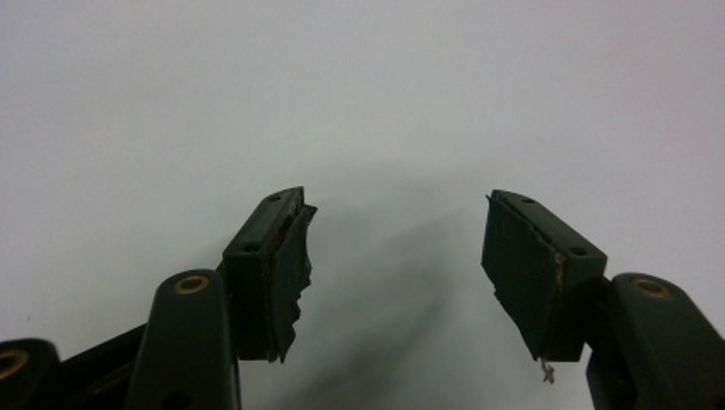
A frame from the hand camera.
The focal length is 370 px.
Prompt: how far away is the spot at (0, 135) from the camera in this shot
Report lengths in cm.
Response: The spot at (0, 135) sits about 14.9 cm away.

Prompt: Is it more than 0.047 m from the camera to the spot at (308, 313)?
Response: yes

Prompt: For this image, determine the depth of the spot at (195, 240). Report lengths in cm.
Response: It's about 12.8 cm away.

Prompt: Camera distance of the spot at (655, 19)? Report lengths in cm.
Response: Depth: 18.6 cm.

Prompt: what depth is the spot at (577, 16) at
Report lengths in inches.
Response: The camera is 7.3 in from the spot at (577, 16).

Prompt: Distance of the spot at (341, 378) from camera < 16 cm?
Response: yes

